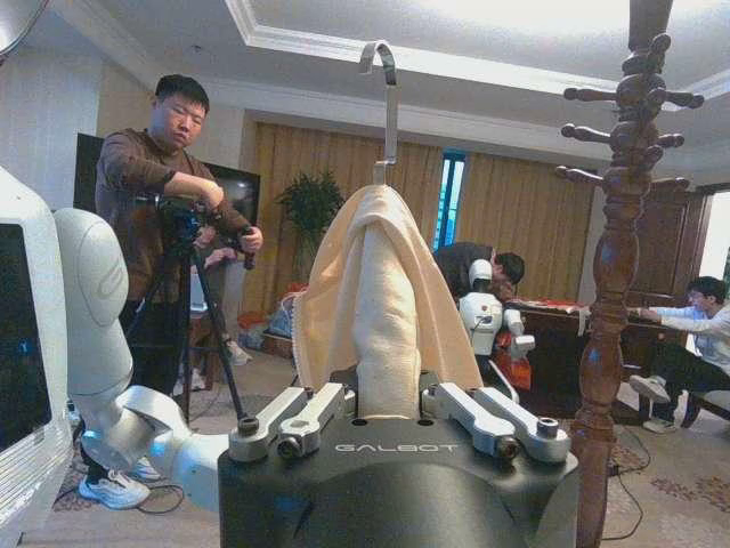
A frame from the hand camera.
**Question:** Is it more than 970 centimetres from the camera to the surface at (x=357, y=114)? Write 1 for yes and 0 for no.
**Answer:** 0

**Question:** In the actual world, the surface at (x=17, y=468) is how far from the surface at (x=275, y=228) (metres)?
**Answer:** 4.662 metres

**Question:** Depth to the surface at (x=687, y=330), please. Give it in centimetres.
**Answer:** 323.2 centimetres

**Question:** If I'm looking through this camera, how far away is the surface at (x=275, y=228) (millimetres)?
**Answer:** 4851 millimetres

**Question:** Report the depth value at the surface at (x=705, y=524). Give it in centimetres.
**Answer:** 216.6 centimetres

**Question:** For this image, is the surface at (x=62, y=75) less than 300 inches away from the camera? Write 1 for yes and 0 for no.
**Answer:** 1

